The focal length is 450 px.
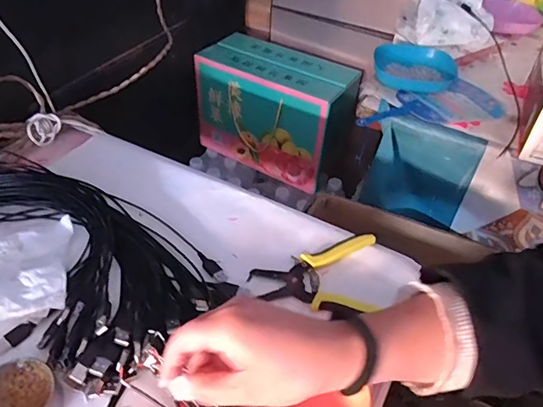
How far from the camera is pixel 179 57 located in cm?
96.0

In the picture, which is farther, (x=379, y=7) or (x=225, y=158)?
(x=225, y=158)

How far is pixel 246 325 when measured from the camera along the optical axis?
294 mm

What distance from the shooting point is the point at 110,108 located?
1.044 meters

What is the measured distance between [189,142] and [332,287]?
0.733m

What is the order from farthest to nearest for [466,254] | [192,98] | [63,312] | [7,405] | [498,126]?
[192,98] → [466,254] → [498,126] → [63,312] → [7,405]

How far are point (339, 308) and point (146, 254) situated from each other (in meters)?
0.215

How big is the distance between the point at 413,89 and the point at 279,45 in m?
0.396

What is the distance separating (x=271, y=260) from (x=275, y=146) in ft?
1.677

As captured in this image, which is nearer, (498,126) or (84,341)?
(84,341)

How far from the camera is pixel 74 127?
2.145 ft

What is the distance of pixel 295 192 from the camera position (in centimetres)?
101.3

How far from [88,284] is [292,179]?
2.013ft

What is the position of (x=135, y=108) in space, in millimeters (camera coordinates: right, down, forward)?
(-320, -224, 1052)

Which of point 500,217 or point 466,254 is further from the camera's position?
point 466,254

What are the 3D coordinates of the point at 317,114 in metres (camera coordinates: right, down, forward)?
(0.088, -0.172, 0.866)

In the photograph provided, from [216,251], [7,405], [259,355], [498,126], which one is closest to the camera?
[259,355]

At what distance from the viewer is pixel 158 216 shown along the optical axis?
542 mm

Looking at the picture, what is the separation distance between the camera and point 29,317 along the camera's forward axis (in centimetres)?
42.4

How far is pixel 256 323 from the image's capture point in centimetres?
29.5

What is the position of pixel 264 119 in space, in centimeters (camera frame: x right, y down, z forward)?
(-1.5, -17.8, 94.4)

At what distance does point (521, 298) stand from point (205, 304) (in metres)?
0.263

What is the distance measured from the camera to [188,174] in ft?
1.969
